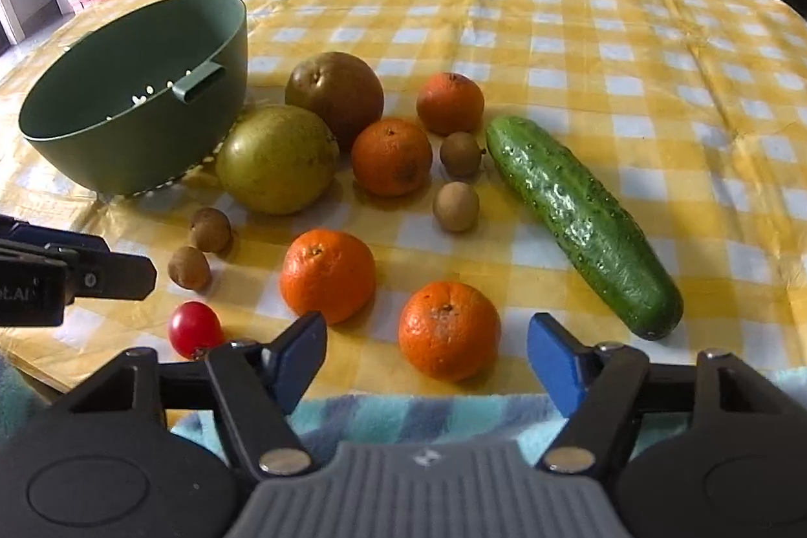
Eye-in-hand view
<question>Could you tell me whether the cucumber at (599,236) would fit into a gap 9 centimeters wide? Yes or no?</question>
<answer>yes</answer>
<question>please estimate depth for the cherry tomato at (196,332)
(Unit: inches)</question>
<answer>8.2 inches</answer>
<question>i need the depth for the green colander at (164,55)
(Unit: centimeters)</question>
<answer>38.2 centimeters</answer>
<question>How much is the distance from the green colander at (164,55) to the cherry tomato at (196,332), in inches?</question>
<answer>11.6 inches</answer>
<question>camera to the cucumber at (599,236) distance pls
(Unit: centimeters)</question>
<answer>21.7 centimeters</answer>
